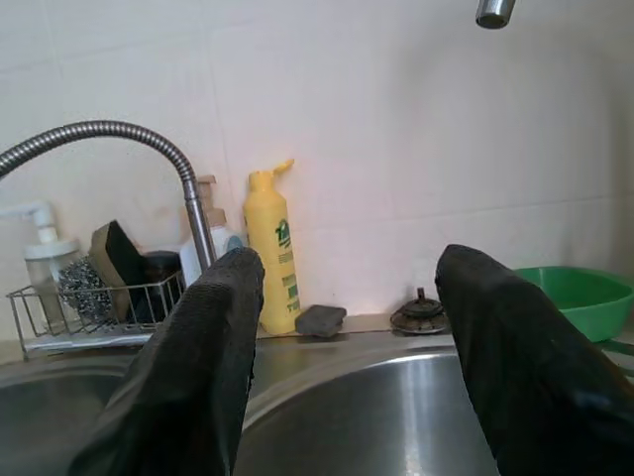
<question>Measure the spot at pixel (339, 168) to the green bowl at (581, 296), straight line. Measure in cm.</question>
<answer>29.5 cm</answer>
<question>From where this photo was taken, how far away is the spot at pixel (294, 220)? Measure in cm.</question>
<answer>49.2 cm</answer>
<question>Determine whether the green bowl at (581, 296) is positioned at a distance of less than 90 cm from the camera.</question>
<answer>Yes</answer>
